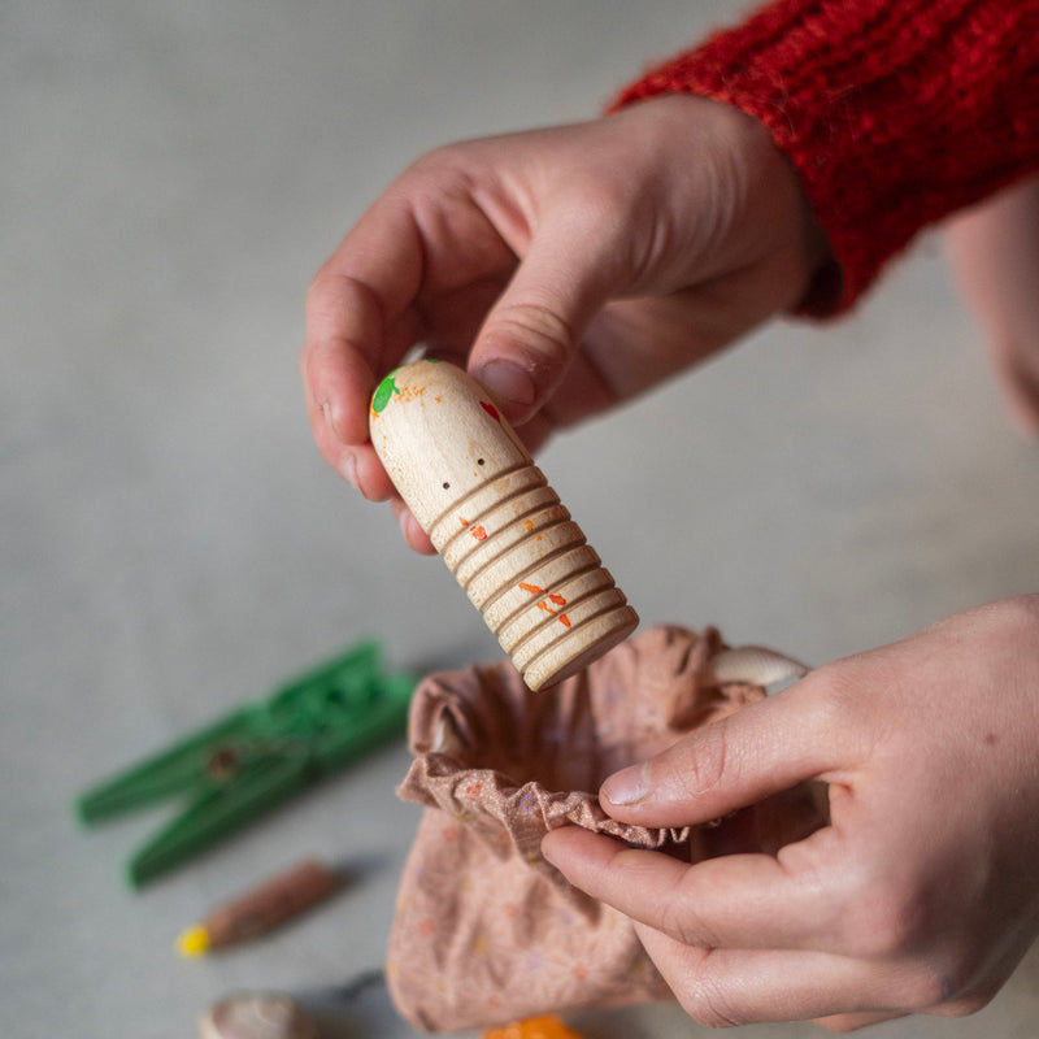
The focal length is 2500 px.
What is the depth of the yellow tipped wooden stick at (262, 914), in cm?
61.7
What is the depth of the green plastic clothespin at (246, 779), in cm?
65.6
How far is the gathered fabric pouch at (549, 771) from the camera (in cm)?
55.8
